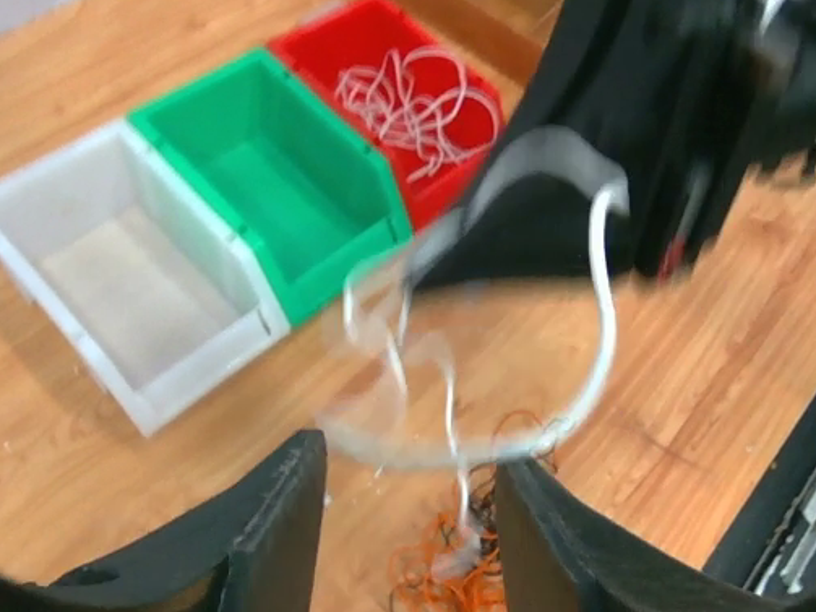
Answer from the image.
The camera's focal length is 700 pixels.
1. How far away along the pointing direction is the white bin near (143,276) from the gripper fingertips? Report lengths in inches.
Around 11.6 inches to go.
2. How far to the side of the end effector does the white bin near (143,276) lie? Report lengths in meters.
It's 0.202 meters left.
